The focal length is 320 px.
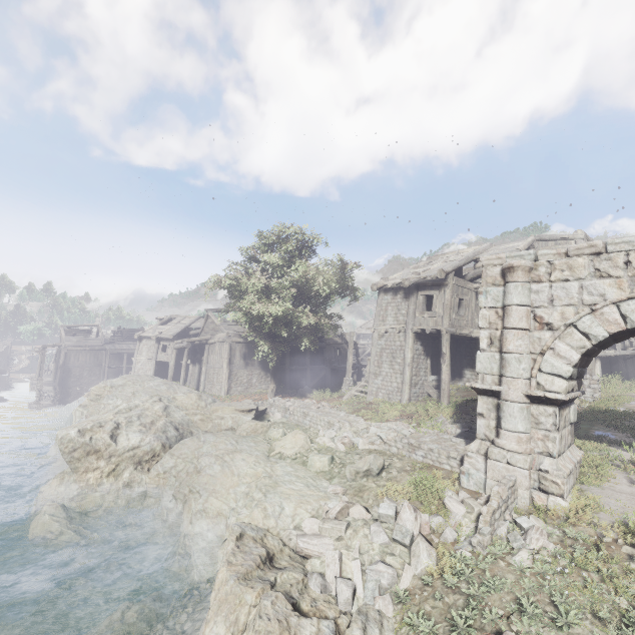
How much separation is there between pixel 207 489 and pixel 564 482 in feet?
31.8

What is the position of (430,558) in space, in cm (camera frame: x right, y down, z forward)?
(229, 491, 650)

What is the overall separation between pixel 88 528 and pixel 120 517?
1.23m

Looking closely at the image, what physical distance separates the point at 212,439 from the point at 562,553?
448 inches

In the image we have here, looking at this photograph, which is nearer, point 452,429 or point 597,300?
point 597,300

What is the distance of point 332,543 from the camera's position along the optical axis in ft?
23.4

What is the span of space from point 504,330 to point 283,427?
437 inches

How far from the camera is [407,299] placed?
1969 centimetres

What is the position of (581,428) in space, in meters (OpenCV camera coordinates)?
(9.65, 4.06, 11.71)

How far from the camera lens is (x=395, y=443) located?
11411mm

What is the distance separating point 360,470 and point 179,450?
24.1 ft

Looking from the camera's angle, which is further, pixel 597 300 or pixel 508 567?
pixel 597 300

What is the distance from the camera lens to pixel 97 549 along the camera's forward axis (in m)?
9.79

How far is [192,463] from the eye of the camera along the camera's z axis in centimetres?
1176

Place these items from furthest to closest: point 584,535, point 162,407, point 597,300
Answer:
point 162,407
point 597,300
point 584,535

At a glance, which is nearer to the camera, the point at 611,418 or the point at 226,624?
the point at 226,624

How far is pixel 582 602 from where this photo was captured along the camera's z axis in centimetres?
523

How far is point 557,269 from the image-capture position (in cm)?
823

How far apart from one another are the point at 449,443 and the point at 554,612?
6.29 m

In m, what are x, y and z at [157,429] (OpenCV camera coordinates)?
(-6.82, 4.78, 13.64)

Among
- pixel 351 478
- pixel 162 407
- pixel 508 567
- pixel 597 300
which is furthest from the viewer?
pixel 162 407

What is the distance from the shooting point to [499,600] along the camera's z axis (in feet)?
18.0

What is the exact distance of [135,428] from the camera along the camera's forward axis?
13227 mm
